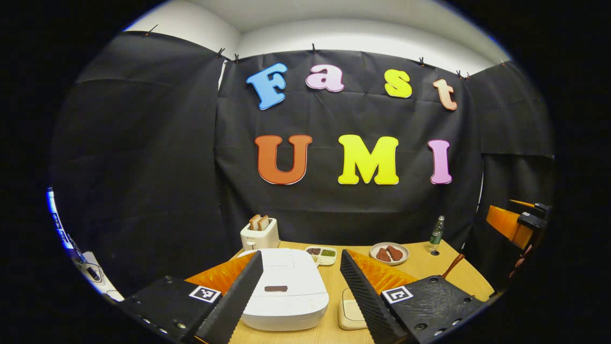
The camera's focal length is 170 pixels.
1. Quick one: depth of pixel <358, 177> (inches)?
34.6 inches
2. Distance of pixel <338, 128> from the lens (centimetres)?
88.1 centimetres
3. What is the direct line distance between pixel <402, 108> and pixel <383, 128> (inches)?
7.7 inches
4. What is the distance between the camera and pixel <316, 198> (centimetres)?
90.3 centimetres
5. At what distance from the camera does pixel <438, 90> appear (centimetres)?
71.9 centimetres
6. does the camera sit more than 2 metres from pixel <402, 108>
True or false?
false
